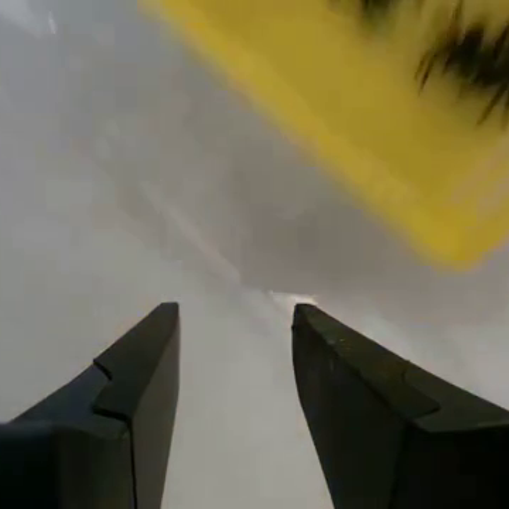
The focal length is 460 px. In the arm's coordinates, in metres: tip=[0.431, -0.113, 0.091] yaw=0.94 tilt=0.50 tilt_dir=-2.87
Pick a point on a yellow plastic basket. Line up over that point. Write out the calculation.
Yellow plastic basket: at (454, 176)
Going straight down, the gripper lands at: (312, 286)
Gap right in the image ≈ 0.050 m
Gap up in the image ≈ 0.043 m
Image right, in the arm's axes = (cos(yaw), sin(yaw)) = (cos(0.94), sin(0.94)) = (0.590, 0.808)
Image up, in the arm's axes = (-sin(yaw), cos(yaw)) = (-0.808, 0.590)
Move = gap right * image right + gap up * image up = 0.050 * (0.590, 0.808) + 0.043 * (-0.808, 0.590) = (-0.005, 0.066) m
Goal = tip + move = (0.431, -0.113) + (-0.005, 0.066) = (0.426, -0.047) m
Length of the move = sqrt((-0.005)^2 + 0.066^2) = 0.066 m
Lined up before the move (within 0.02 m)? 0.066 >= 0.02, so no
